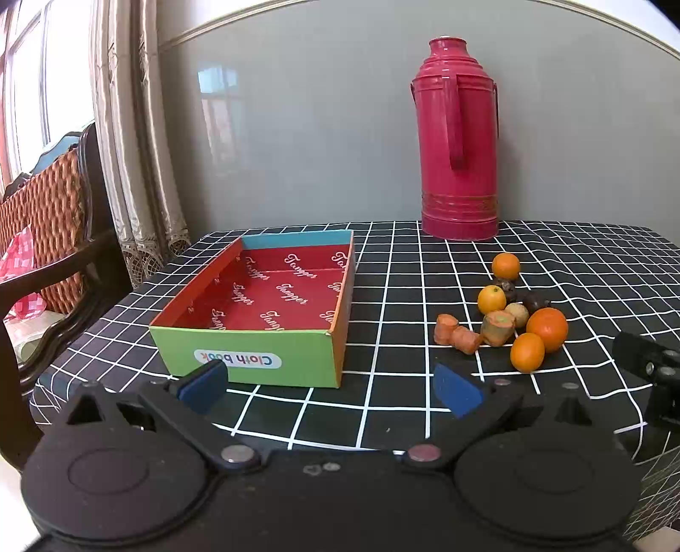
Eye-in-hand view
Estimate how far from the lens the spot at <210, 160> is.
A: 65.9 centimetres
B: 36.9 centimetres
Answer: A: 65.9 centimetres
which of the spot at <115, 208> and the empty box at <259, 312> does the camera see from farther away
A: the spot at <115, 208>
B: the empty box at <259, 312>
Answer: A: the spot at <115, 208>
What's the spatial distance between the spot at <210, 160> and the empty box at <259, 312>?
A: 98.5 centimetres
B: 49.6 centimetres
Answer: B: 49.6 centimetres
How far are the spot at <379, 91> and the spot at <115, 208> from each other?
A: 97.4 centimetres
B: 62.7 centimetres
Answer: B: 62.7 centimetres
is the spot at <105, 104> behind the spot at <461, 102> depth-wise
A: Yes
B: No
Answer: A: Yes
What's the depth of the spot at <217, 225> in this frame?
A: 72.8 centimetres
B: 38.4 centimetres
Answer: A: 72.8 centimetres
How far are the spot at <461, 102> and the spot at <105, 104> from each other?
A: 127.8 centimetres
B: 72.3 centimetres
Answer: B: 72.3 centimetres
